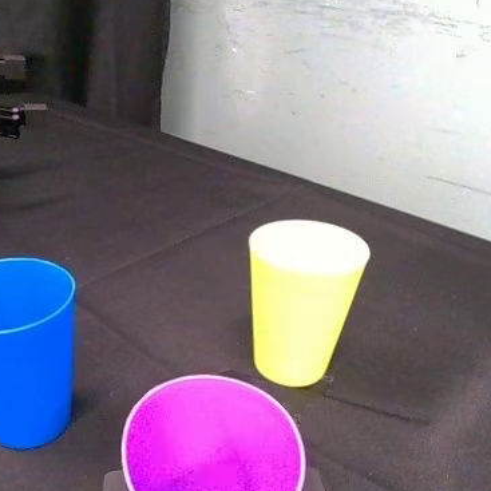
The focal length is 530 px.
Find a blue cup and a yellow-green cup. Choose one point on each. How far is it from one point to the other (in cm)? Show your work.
Blue cup: pixel (7, 348), depth ≈ 22.0 cm
Yellow-green cup: pixel (304, 301), depth ≈ 26.8 cm
Difference across the image ≈ 13.7 cm
Depth difference = 26.8 − 22.0 = 4.8 cm
Straight-line distance = √(difference across the image² + depth difference²) = √(13.7² + 4.8²) = 14.5 cm
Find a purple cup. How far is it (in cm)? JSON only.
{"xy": [213, 460], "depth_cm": 19.2}
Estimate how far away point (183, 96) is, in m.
1.043
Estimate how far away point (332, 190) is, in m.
0.566
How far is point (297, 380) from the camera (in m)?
0.308
